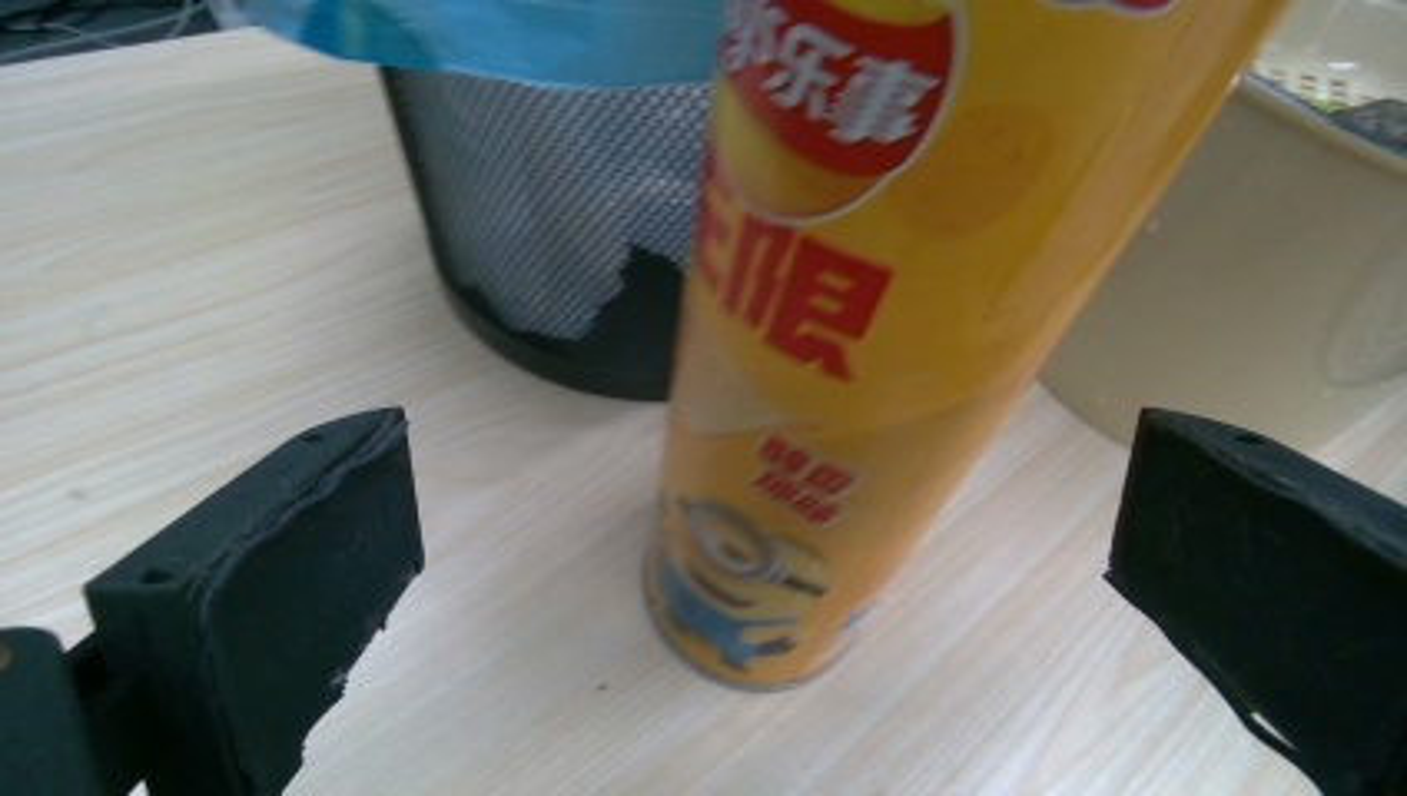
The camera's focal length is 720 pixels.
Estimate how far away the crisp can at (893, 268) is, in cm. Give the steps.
Actual size: about 6.4 cm
Edge pixels: (707, 140), (1038, 367)
Size in pixels = sqrt((1038 - 707)^2 + (367 - 140)^2) = 401 px
Distance = focal length * actual size / size in pixels = 720 * 6.4 / 401 = 11.5 cm
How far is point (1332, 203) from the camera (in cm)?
19.7
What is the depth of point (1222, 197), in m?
0.215
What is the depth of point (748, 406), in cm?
12.9
